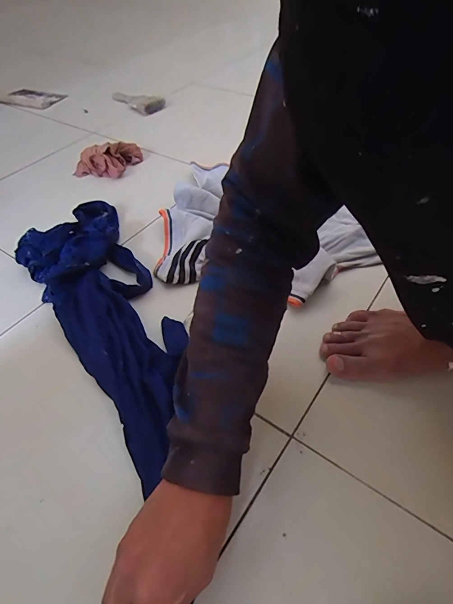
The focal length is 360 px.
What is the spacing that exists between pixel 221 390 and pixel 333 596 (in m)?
0.20

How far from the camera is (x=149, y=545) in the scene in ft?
0.85

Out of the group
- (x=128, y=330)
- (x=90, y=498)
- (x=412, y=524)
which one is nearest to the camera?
(x=412, y=524)

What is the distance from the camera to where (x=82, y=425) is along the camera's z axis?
1.341 ft

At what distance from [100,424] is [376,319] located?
35.3 cm

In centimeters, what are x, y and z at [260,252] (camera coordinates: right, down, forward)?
(2.9, -4.3, 31.3)

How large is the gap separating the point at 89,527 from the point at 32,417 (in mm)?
141

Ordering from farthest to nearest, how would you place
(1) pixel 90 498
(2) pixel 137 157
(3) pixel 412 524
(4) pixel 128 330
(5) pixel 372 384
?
(2) pixel 137 157 → (4) pixel 128 330 → (5) pixel 372 384 → (1) pixel 90 498 → (3) pixel 412 524

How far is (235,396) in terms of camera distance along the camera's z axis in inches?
12.03

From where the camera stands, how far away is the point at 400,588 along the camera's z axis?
304 millimetres

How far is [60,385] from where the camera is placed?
44.1 cm

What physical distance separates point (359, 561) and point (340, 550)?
0.02 m

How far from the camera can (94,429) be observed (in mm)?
404

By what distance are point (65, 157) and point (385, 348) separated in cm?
80.8

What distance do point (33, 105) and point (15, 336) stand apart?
896 mm

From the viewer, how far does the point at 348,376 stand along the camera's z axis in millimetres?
420

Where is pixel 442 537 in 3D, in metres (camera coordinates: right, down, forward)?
(0.194, 0.211, 0.324)

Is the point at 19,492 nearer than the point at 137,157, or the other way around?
the point at 19,492

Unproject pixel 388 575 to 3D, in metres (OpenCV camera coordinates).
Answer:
(0.139, 0.235, 0.311)

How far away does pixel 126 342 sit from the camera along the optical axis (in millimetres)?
458

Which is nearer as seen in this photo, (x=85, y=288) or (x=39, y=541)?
(x=39, y=541)

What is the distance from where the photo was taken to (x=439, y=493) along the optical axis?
1.141 ft

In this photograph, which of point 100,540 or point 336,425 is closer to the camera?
point 100,540
